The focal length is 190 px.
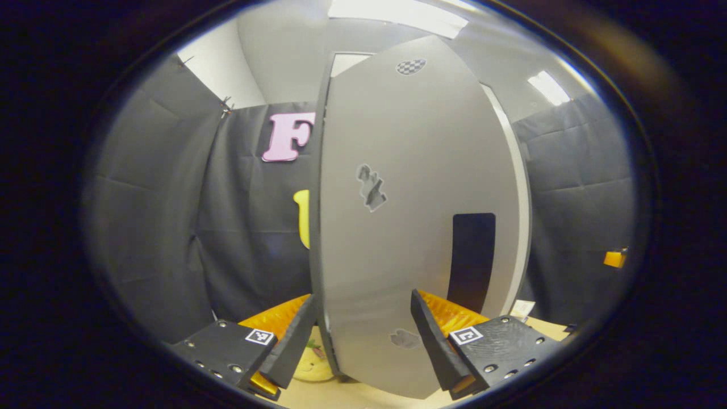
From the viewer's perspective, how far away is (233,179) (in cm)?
62.6

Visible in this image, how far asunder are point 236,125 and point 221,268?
767 millimetres

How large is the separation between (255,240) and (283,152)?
0.47m

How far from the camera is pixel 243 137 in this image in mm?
679

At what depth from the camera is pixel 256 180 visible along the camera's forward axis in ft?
2.31

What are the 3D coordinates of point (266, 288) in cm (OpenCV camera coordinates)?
(-44.5, 43.1, 65.7)

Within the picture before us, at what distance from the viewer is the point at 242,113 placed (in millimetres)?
672

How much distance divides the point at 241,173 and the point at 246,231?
0.963ft

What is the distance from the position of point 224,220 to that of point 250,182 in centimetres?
23.2

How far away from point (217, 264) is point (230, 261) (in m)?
0.07

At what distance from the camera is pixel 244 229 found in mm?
661

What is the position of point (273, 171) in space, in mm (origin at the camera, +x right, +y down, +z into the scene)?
(-403, -170, 727)

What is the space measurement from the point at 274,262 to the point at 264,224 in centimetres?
19.3

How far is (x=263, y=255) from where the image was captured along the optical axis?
0.68 m

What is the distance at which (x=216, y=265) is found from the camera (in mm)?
505

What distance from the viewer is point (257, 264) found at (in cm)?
66.4

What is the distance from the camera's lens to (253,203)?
0.69 metres

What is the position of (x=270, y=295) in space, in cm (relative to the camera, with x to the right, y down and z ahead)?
(-42.8, 46.8, 65.8)
